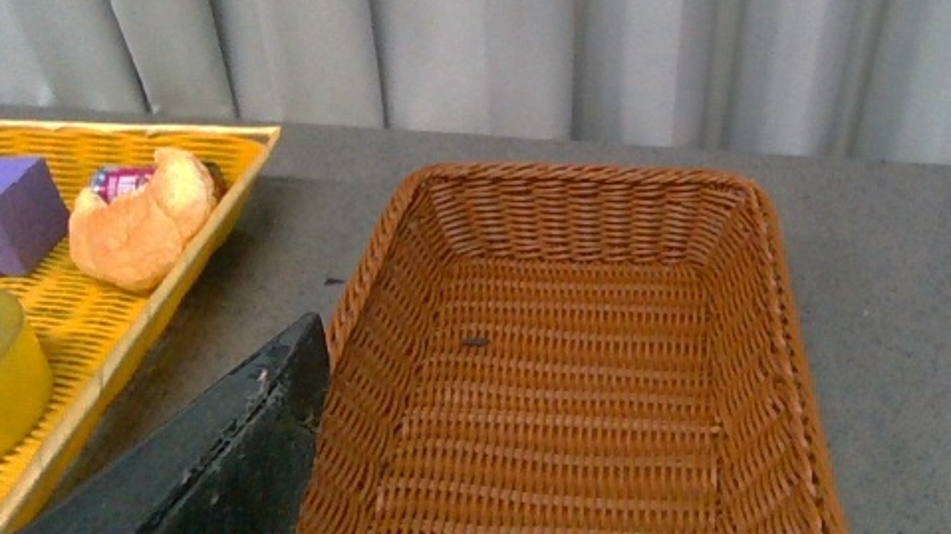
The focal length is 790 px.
wrist-cam vertical offset from the gripper axis to the brown basket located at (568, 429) ... 0.26 m down
the brown basket left-right relation to gripper ... Left
forward gap from the gripper tips along the approach axis to the brown basket ... 0.21 m
